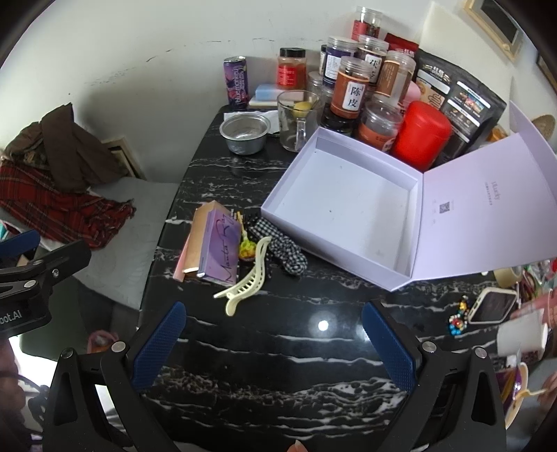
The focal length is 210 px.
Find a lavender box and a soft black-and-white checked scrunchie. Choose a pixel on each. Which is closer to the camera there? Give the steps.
Lavender box: at (393, 225), depth ≈ 32.9 cm
Soft black-and-white checked scrunchie: at (283, 248), depth ≈ 28.4 cm
Depths: 28.4 < 32.9
Closer to the camera: soft black-and-white checked scrunchie
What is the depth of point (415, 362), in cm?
5.6
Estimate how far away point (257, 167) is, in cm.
38.9
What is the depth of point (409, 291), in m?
0.280
